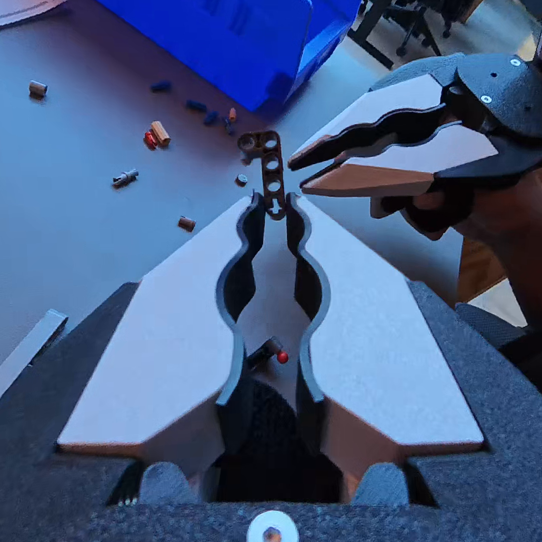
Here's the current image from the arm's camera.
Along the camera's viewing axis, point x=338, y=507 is 55 millimetres out.
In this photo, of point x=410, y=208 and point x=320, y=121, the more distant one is point x=320, y=121.
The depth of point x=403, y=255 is 342 millimetres.
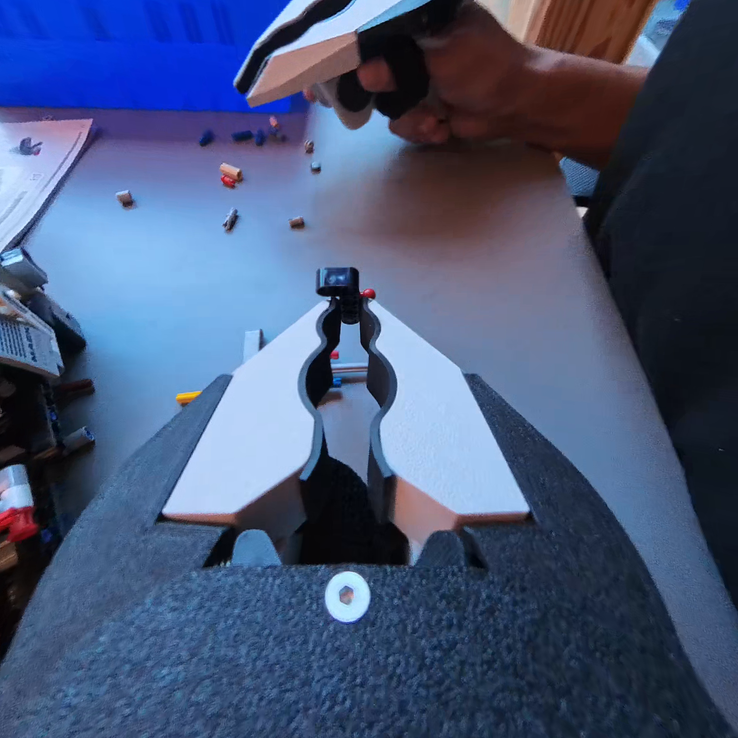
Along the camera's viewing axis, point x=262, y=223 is 237 millimetres out.
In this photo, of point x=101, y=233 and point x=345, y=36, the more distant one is point x=101, y=233.
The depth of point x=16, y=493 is 119 millimetres.
